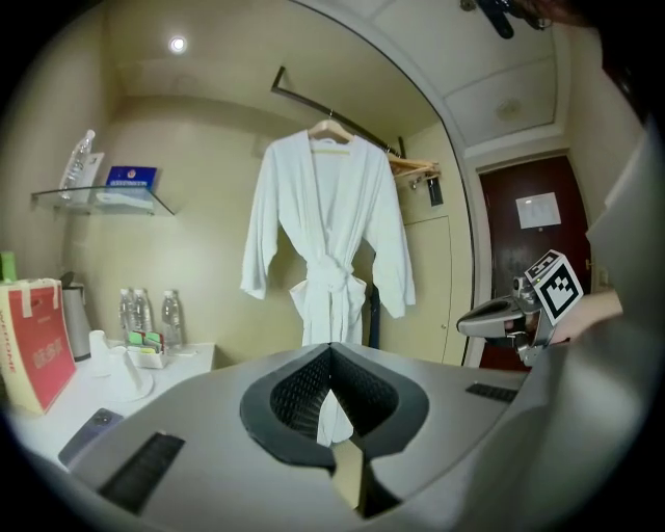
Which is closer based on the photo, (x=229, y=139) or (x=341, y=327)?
(x=341, y=327)

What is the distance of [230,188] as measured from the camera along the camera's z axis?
21.83 inches

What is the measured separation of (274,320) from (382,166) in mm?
754

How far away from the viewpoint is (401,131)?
75.4 centimetres

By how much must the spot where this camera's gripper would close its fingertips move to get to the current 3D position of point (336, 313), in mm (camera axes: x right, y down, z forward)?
(8, 88, 322)

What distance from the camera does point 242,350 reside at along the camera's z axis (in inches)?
22.00

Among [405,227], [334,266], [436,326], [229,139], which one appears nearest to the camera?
[334,266]

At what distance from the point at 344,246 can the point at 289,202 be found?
0.212 m

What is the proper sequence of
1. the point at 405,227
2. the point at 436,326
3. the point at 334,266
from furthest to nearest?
the point at 405,227
the point at 436,326
the point at 334,266

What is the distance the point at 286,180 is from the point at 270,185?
50 millimetres

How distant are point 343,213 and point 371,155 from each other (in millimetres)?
260

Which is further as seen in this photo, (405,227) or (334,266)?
(405,227)

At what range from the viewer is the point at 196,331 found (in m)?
0.466

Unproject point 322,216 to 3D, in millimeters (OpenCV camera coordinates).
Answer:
(-25, -145, 474)

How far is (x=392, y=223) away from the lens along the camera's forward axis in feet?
1.593

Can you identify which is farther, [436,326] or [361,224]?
[436,326]

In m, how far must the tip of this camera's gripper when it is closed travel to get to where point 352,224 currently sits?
0.406

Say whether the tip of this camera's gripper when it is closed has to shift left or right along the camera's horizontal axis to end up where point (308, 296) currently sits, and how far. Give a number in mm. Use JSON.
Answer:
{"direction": "left", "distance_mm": 72}

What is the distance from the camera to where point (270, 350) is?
2.046ft

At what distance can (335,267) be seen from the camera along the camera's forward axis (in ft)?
1.393

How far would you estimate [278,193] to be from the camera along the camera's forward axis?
44.1 cm

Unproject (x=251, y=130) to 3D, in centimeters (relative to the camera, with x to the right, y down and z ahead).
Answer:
(-38.9, -66.1, 59.1)

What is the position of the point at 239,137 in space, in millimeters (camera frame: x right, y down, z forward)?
(-430, -595, 561)

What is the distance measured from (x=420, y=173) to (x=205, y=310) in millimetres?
1070

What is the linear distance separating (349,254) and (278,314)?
16.71 inches

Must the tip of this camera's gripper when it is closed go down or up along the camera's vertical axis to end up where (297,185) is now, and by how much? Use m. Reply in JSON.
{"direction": "up", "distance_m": 0.295}

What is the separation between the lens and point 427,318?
2.391 feet
